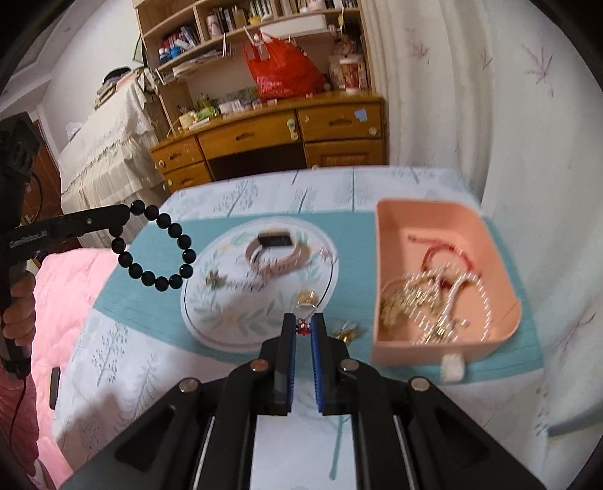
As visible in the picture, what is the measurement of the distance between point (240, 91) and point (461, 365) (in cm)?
162.8

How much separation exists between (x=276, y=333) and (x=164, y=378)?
139 mm

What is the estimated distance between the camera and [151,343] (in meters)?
0.227

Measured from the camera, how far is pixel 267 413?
67 millimetres

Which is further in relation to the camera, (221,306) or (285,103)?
(285,103)

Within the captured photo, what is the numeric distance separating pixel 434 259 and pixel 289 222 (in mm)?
202

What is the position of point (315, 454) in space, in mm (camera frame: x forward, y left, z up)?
(131, -10, -151)

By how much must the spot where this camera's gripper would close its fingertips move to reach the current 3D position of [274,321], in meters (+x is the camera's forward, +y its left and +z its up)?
(0.096, 0.030, -0.026)

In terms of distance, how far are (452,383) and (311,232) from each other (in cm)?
24.4

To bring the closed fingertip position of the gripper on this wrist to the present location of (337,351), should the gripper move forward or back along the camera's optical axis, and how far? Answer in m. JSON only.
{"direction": "back", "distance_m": 0.036}

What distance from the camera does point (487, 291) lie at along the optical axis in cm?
18.2

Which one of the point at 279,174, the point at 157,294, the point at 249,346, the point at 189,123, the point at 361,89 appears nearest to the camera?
the point at 249,346

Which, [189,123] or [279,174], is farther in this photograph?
[189,123]

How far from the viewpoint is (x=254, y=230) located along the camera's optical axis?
0.333 meters

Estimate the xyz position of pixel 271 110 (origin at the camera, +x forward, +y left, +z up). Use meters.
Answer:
(0.795, 0.127, 0.609)

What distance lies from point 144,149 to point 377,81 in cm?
130.2

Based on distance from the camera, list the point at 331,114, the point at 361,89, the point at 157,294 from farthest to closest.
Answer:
the point at 361,89
the point at 331,114
the point at 157,294

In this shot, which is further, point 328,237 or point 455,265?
point 328,237

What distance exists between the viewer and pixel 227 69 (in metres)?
1.032

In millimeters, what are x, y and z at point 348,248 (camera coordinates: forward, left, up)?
(273, -54, 13)

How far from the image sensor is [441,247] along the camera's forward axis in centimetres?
24.1

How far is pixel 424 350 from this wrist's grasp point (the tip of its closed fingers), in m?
0.090

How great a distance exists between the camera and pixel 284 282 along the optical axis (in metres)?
0.256

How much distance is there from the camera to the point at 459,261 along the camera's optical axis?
22.3cm

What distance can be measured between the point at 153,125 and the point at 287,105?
889mm

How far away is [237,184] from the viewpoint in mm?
459

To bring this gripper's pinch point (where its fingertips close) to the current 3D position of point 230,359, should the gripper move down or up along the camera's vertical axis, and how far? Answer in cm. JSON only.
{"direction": "down", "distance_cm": 6.1}
